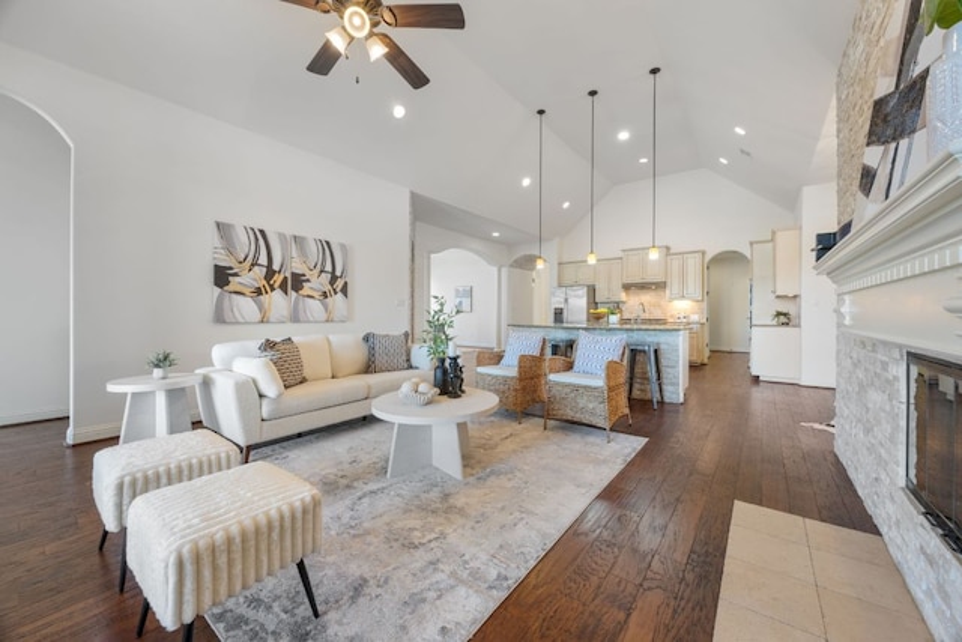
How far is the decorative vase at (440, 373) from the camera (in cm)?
280.9
